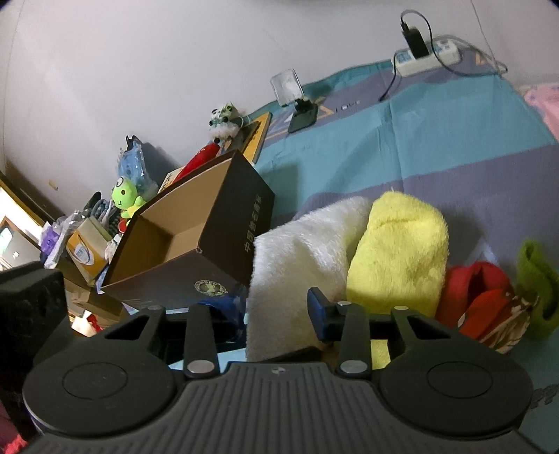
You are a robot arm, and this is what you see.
pixel <93, 320> depth from viewpoint: 124.2 cm
extra camera distance pixel <175, 70> compared to pixel <274, 237>: 44.0 cm
true distance pixel <486, 357> to pixel <258, 344>: 11.5 cm
depth of pixel <184, 125>: 78.3 cm
depth at pixel <486, 357>: 5.2 cm
pixel <258, 344> depth from viewpoint: 13.6 cm
